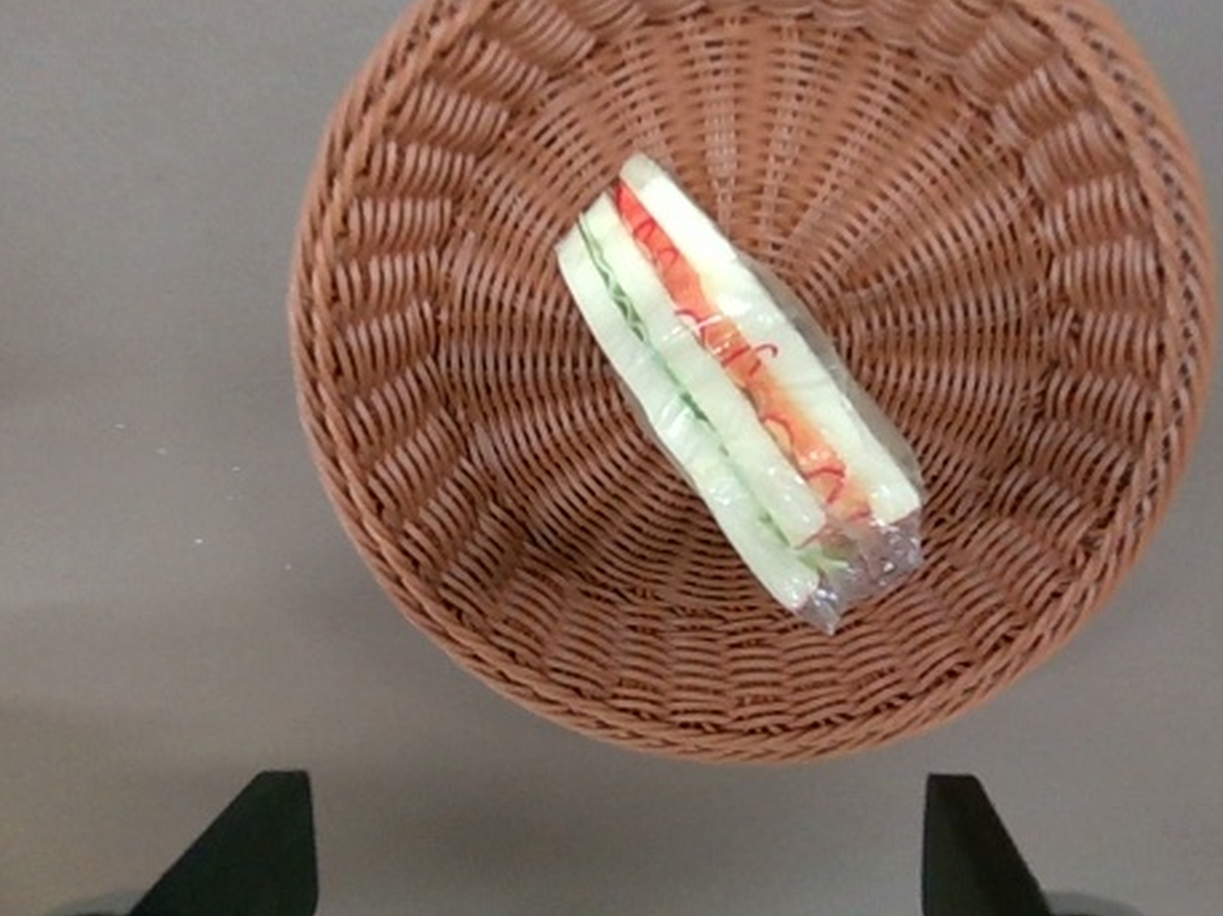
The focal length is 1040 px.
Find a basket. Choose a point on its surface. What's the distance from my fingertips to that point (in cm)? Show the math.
Where the fingertips would meet: pixel (627, 789), depth ~ 16.3 cm
Basket: pixel (866, 70), depth ~ 34.1 cm
Ahead = object depth - fingertip depth = 34.1 - 16.3 = 17.8 cm
Right of the fingertips ~ 6.6 cm
Down from the fingertips ~ -18.0 cm
Distance = sqrt(ahead**2 + right**2 + down**2) = sqrt(17.8**2 + 6.6**2 + (-18.0)**2) = 26.2 cm
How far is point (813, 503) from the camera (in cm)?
26.8
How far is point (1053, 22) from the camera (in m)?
0.291
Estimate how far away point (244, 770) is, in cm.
44.4
